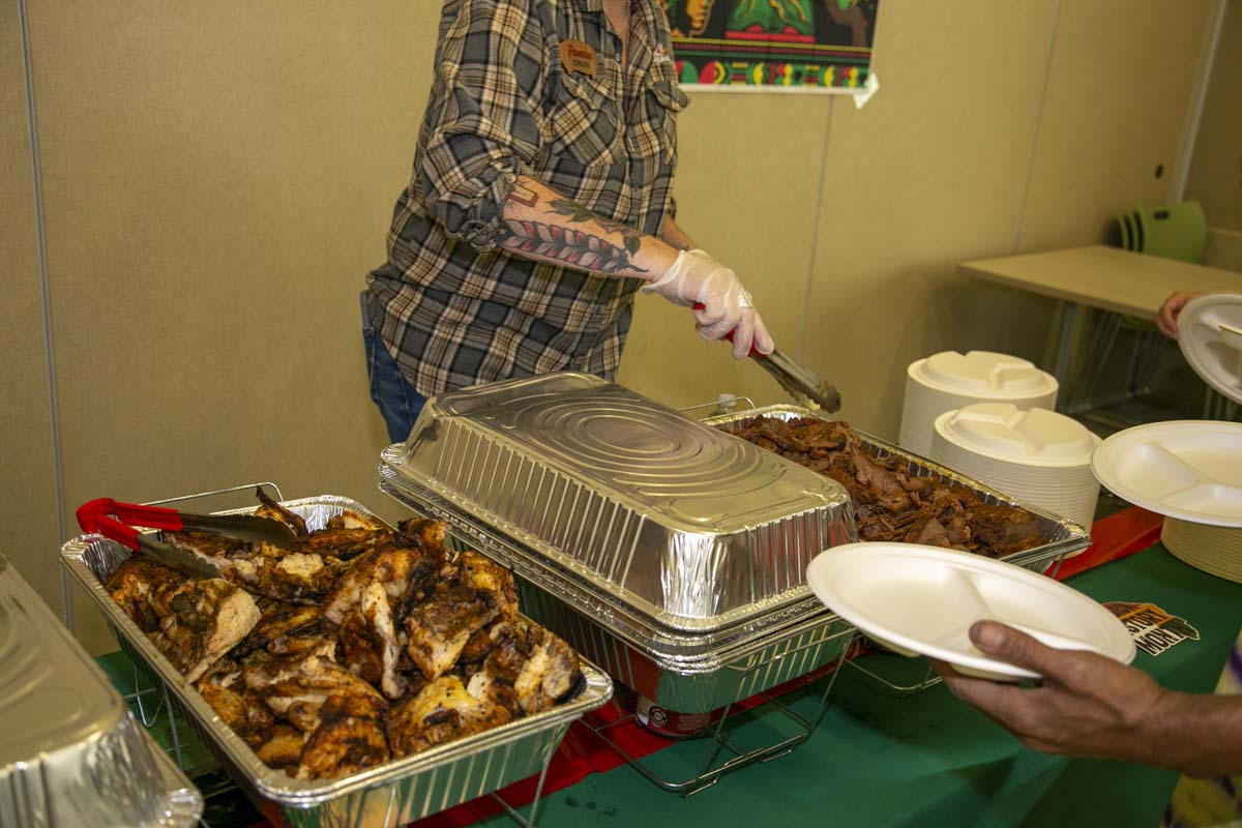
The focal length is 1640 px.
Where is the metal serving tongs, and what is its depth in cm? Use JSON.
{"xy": [176, 521], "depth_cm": 149.2}
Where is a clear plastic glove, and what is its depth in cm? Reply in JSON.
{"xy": [714, 300], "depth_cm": 182.8}
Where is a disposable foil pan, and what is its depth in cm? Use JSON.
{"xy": [638, 637], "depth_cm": 145.4}
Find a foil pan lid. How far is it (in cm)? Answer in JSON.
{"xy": [627, 493], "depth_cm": 154.5}
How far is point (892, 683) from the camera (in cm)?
167.7
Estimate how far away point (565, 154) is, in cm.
191.3
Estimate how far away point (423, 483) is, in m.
1.70
